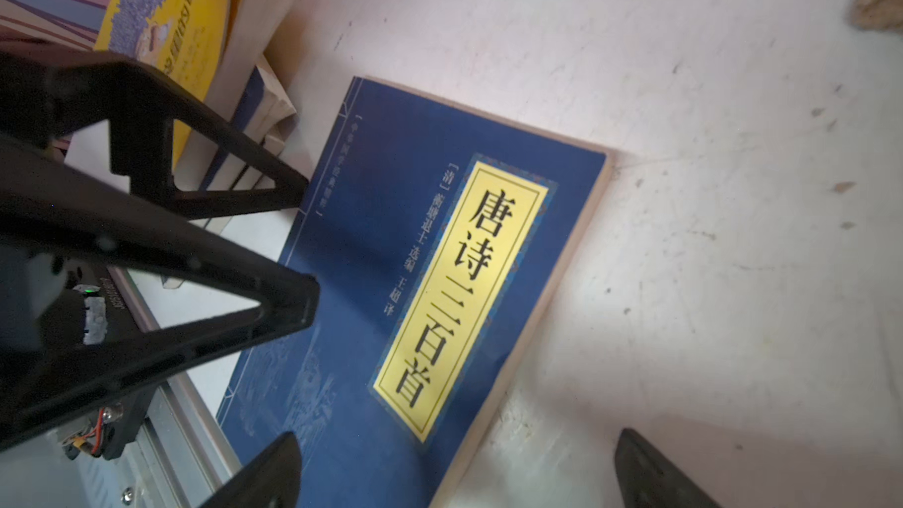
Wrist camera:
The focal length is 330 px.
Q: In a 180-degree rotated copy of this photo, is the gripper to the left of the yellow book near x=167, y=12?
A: yes
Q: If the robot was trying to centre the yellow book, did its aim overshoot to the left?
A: no
